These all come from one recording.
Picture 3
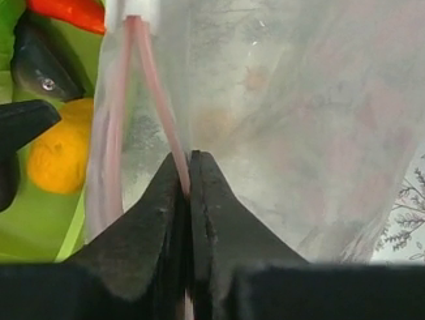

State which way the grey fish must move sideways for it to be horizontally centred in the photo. Right.
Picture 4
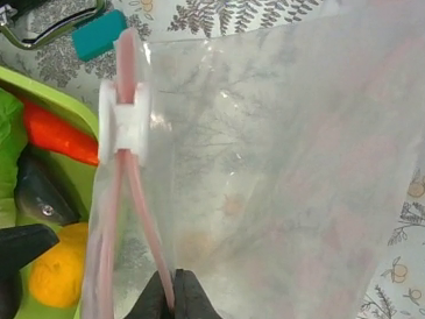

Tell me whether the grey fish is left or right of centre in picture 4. Left.
